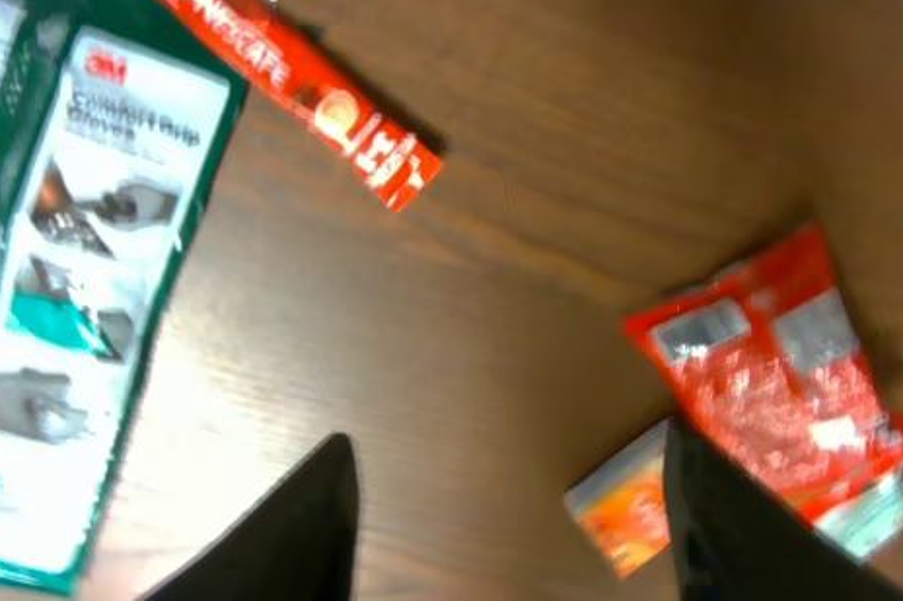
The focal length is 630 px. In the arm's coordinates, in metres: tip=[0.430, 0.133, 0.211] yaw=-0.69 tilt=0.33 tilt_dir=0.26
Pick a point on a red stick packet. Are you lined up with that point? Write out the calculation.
Red stick packet: pixel (232, 20)
Spot straight below the gripper: (410, 246)
Error right in the picture ≈ -0.075 m
Error up in the picture ≈ 0.102 m
Picture right, in the arm's axes = (cos(yaw), sin(yaw)) = (cos(-0.69), sin(-0.69)) = (0.771, -0.637)
Picture up, in the arm's axes = (-sin(yaw), cos(yaw)) = (0.637, 0.771)
Move = error right × picture right + error up × picture up = -0.075 × (0.771, -0.637) + 0.102 × (0.637, 0.771) = (0.007, 0.126) m
Goal = tip + move = (0.430, 0.133) + (0.007, 0.126) = (0.437, 0.259) m
Length of the move = √(0.007² + 0.126²) = 0.126 m
Lined up (within 0.02 m)? 0.126 ≥ 0.02, so no
